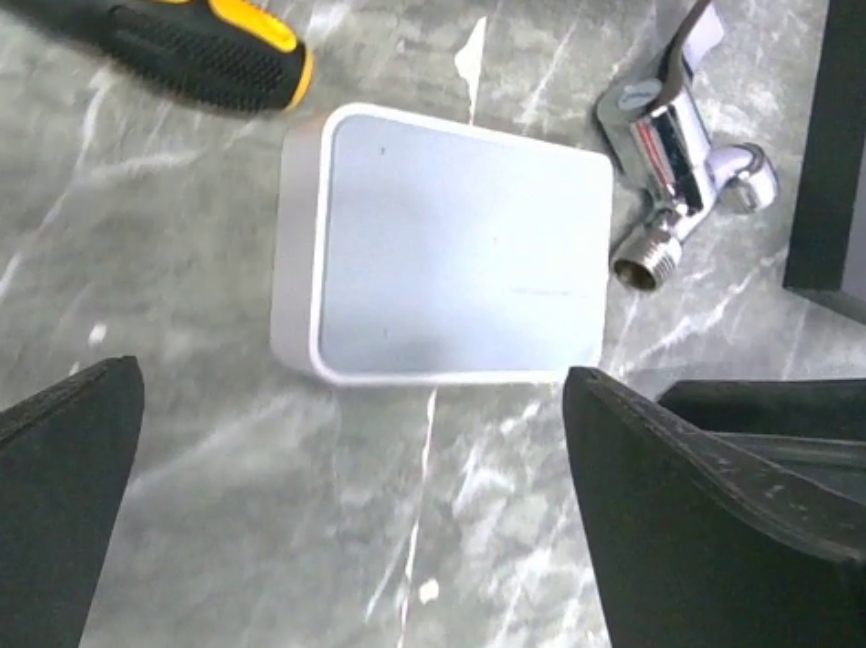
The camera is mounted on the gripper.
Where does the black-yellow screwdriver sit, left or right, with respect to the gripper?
It's left for the black-yellow screwdriver.
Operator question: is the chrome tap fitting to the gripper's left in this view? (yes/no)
No
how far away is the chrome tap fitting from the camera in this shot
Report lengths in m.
Somewhere near 0.262 meters.
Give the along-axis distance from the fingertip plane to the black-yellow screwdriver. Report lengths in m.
0.067 meters more.
